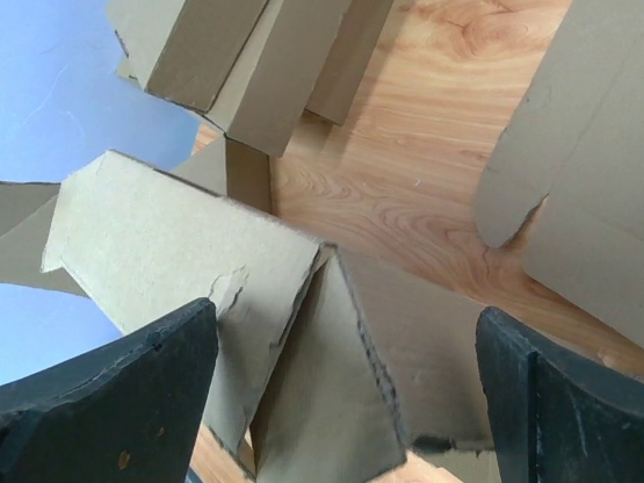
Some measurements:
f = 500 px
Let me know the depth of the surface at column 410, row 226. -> 0.440 m
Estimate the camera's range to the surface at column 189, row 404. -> 0.128 m
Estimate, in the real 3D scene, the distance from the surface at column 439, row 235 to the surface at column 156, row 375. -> 0.338 m
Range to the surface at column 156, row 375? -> 0.109 m
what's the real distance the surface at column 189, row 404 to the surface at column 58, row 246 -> 0.186 m
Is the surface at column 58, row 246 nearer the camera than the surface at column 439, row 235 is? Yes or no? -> yes
